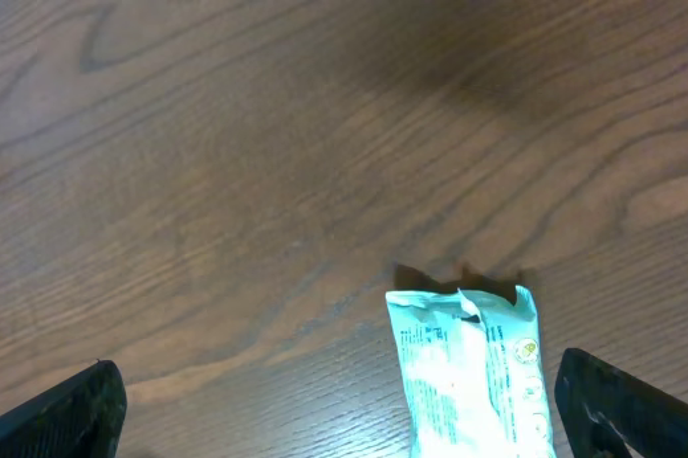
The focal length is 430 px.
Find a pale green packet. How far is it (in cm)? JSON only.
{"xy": [468, 336], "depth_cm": 22.0}
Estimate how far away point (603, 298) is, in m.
0.226
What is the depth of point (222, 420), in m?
0.282
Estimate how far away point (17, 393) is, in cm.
32.8
